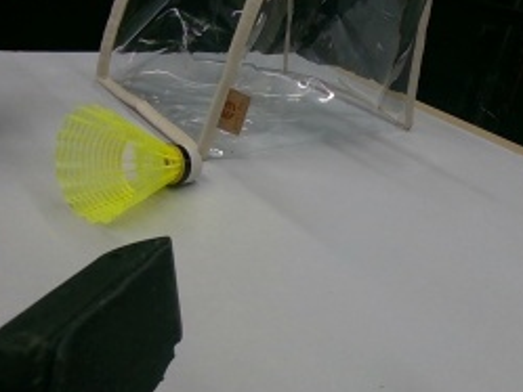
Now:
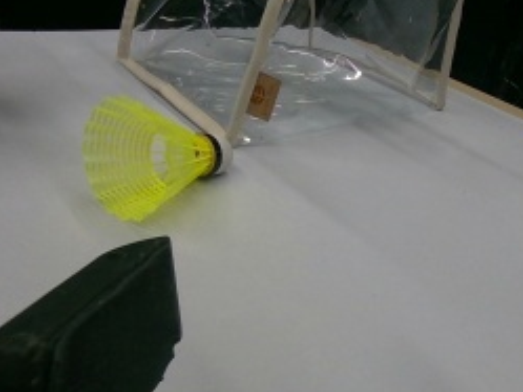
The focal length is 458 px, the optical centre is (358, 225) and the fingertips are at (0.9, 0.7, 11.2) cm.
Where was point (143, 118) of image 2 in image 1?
[116, 127]
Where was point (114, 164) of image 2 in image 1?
[85, 170]
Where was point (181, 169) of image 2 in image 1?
[150, 176]
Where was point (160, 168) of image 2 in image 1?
[131, 176]
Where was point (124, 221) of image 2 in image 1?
[93, 223]
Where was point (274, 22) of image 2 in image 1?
[244, 42]
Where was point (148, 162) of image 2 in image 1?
[118, 169]
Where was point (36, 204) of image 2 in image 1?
[8, 207]
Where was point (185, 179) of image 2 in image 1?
[154, 185]
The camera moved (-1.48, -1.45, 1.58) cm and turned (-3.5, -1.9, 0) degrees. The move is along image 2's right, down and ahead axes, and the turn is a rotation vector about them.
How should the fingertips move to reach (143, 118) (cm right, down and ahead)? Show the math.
In image 1: (116, 127)
Lens distortion: small
Corrected for the turn = (116, 127) rotated by (3.5, 1.9, 0) degrees = (132, 99)
Parallax in y = 99 − 118 = -19 px
Pixels from centre = 99 − 225 = -126 px
Depth = (focal length × move down − pixels from centre × move ahead) ÷ parallax = (458 × (-1.45) − (-126) × 1.58) ÷ (-19) = (-664.1 − (-199.08)) ÷ (-19) = -465.02 ÷ (-19) = 24.5 cm
Right of the camera = (x − centre x) × depth ÷ focal length = (143 − 358) × 24.5 ÷ 458 = -11.5 cm
Down from the camera = (y − centre y) × depth ÷ focal length = (118 − 225) × 24.5 ÷ 458 = -5.7 cm
From the fingertips = (right, down, depth) − fingertips = (-11.5, -5.7, 24.5) − (0.9, 0.7, 11.2) = (-12.4, -6.4, 13.3) cm
Would closing now pinch that exact spot? no
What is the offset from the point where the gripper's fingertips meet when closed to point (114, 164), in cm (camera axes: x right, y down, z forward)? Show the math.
In image 1: (85, 170)
Lens distortion: small
Corrected for the turn = (85, 170) rotated by (3.5, 1.9, 0) degrees = (103, 143)
Parallax in y = 143 − 164 = -21 px
Pixels from centre = 143 − 225 = -82 px
Depth = (focal length × move down − pixels from centre × move ahead) ÷ parallax = (458 × (-1.45) − (-82) × 1.58) ÷ (-21) = (-664.1 − (-129.56)) ÷ (-21) = -534.54 ÷ (-21) = 25.5 cm
Right of the camera = (x − centre x) × depth ÷ focal length = (114 − 358) × 25.5 ÷ 458 = -13.6 cm
Down from the camera = (y − centre y) × depth ÷ focal length = (164 − 225) × 25.5 ÷ 458 = -3.4 cm
From the fingertips = (right, down, depth) − fingertips = (-13.6, -3.4, 25.5) − (0.9, 0.7, 11.2) = (-14.5, -4.1, 14.3) cm
Would closing now pinch that exact spot? no
